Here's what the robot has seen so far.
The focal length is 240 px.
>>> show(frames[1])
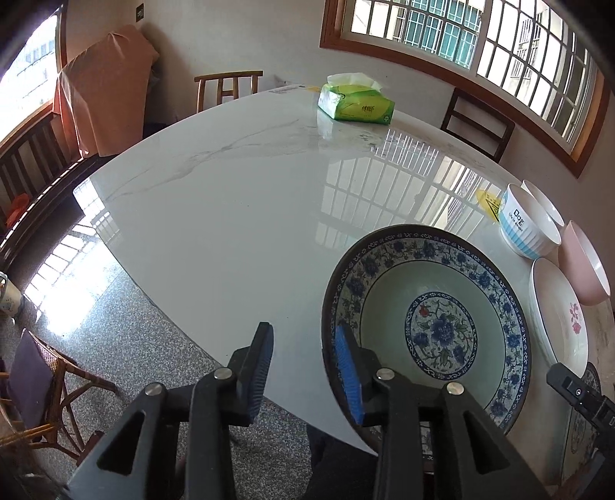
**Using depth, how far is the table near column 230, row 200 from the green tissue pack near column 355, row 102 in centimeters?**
32 cm

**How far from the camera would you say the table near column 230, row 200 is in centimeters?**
22 cm

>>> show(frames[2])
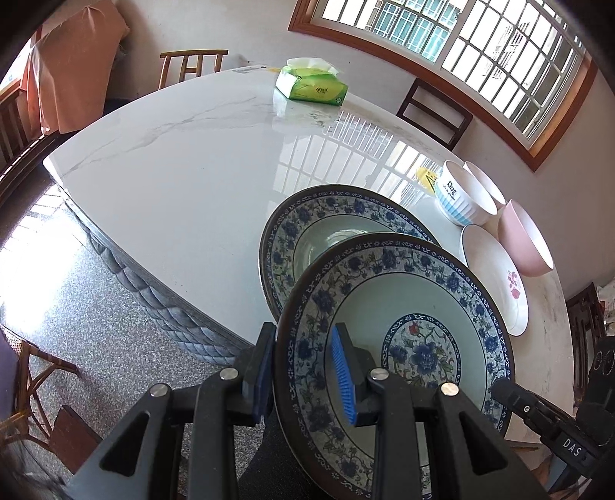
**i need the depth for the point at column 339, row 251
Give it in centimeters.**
15 cm

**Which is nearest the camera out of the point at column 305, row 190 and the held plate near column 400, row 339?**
the held plate near column 400, row 339

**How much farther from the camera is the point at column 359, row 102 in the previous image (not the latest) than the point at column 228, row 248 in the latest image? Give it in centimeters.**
17 cm

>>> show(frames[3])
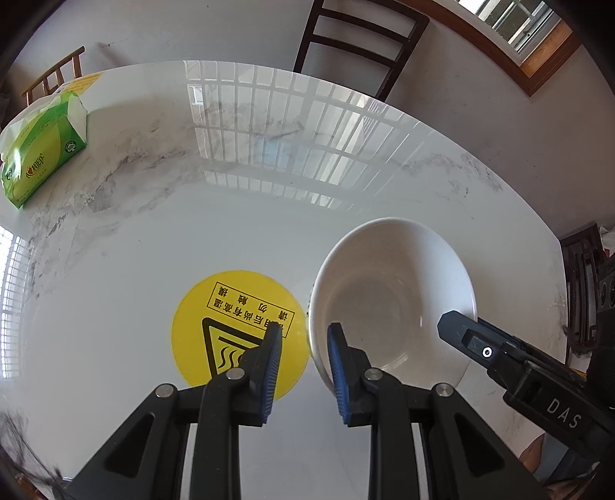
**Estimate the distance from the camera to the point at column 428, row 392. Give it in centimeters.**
7 cm

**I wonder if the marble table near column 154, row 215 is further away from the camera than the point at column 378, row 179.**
no

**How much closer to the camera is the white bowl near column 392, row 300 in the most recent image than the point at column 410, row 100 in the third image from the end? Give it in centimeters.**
67 cm

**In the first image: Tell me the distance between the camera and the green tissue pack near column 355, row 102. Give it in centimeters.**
35 cm

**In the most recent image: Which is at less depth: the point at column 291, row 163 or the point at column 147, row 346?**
the point at column 147, row 346

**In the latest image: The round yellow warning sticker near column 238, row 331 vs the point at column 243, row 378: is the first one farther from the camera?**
yes

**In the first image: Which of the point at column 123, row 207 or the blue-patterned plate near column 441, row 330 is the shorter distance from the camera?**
the blue-patterned plate near column 441, row 330

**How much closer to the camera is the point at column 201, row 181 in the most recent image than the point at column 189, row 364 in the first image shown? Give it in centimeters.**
57 cm

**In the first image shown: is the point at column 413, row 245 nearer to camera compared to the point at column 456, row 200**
yes

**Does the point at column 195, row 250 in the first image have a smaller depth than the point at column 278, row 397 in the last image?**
no

